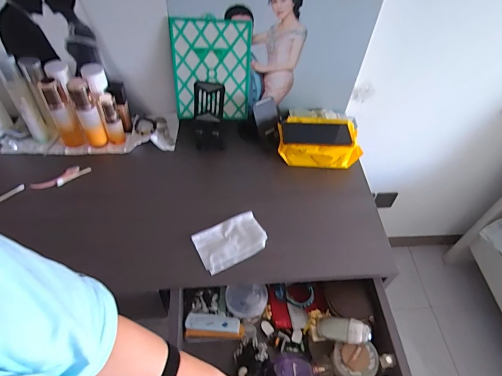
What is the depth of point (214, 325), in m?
0.686
